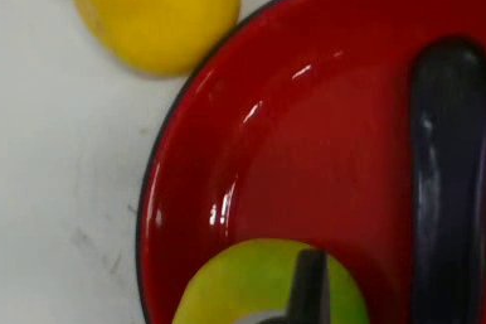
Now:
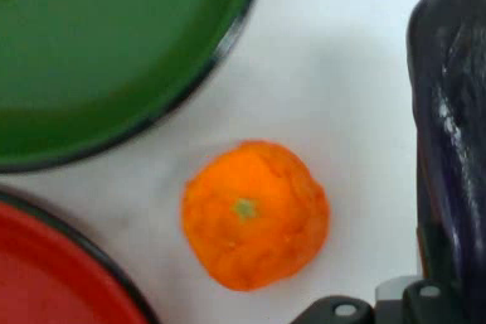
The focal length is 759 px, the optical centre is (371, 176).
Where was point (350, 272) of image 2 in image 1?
out of view
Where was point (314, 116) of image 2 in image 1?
out of view
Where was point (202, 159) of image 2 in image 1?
out of view
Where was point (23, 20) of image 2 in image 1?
out of view
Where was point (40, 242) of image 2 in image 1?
out of view
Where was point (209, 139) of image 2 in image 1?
out of view
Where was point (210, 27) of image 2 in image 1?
out of view
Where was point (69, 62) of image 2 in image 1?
out of view
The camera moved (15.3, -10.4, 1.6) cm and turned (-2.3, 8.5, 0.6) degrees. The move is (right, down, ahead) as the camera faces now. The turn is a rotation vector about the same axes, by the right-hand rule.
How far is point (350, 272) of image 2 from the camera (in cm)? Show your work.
In image 1: out of view, so can't triangulate
Estimated depth ≈ 33.2 cm
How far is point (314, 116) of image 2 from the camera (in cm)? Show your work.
In image 1: out of view, so can't triangulate
Estimated depth ≈ 33.7 cm
